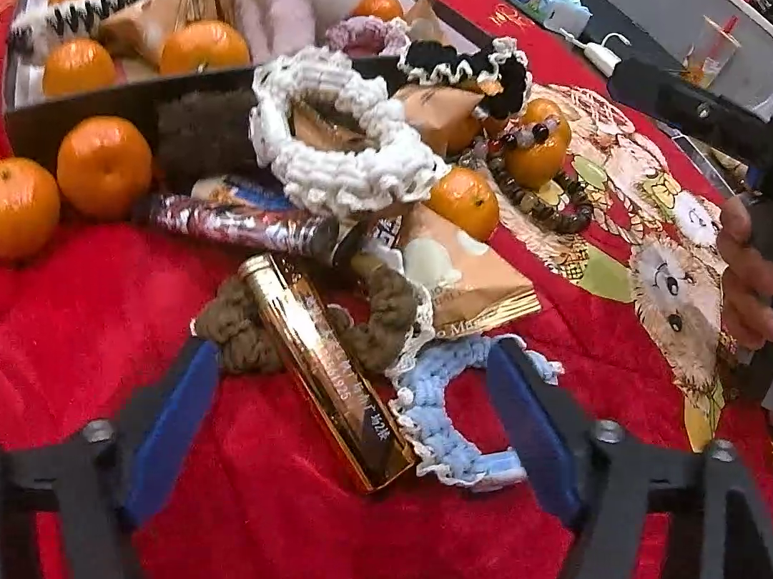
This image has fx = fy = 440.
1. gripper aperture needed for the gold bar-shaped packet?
Maybe 0.6 inches.
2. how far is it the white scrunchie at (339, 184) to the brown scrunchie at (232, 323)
approx 2.1 inches
